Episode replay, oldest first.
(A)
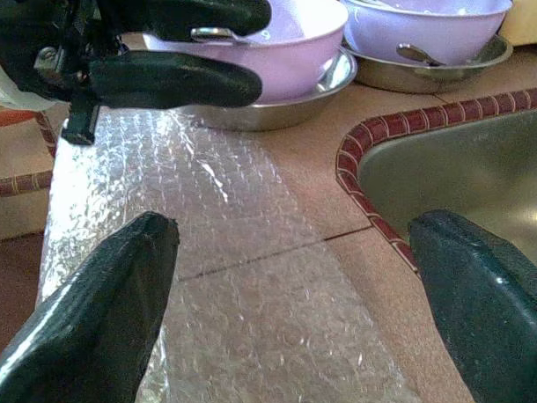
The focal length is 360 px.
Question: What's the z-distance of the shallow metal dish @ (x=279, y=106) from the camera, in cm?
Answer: It's about 23 cm away.

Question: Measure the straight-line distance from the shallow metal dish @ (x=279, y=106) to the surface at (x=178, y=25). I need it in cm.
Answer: Around 8 cm, point to point.

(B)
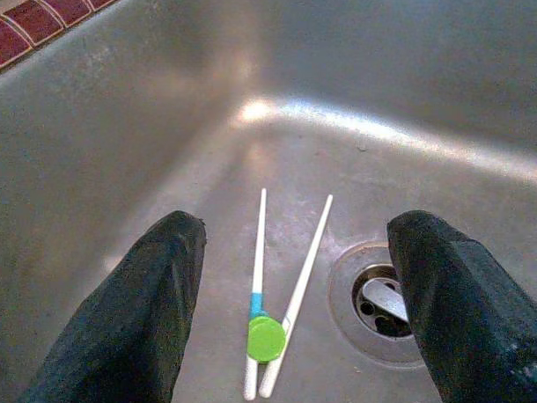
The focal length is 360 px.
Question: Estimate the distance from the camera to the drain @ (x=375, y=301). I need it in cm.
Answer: Approximately 24 cm.

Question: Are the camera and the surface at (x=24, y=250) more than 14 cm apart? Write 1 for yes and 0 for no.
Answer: 1

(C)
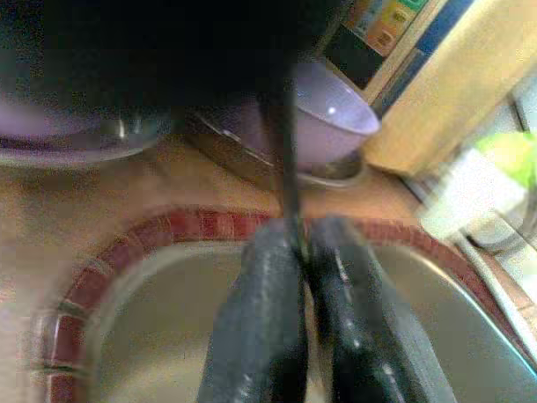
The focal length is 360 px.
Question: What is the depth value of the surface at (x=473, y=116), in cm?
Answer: Roughly 35 cm from the viewpoint.

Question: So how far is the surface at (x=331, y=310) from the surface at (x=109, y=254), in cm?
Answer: About 12 cm, straight-line.

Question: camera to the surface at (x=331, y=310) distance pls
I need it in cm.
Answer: Somewhere near 6 cm.

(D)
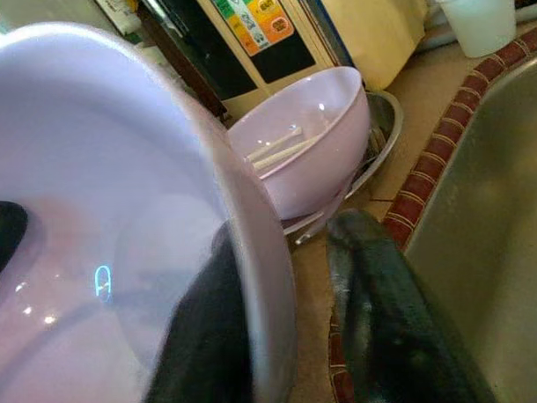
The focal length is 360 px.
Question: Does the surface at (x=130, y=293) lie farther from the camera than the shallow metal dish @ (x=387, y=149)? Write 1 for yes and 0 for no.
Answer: 0

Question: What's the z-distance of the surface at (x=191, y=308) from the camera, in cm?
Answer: Its depth is about 6 cm.

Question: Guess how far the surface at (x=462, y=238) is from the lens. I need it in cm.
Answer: Depth: 25 cm.

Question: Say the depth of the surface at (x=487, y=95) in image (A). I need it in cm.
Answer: I'd say 31 cm.

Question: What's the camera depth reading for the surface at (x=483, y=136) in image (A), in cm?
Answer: 31 cm, roughly.

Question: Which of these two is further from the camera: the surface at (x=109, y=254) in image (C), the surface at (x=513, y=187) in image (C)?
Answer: That would be the surface at (x=513, y=187) in image (C).

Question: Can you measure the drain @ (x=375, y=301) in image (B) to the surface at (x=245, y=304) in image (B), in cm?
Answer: 9 cm

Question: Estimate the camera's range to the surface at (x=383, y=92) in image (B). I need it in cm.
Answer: That's 28 cm.

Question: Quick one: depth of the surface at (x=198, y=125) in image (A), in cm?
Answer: 26 cm from the camera.

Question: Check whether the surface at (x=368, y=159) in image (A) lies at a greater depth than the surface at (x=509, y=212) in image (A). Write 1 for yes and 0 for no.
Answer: 0

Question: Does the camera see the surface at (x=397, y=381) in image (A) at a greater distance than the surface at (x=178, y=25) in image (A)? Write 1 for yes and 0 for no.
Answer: 0

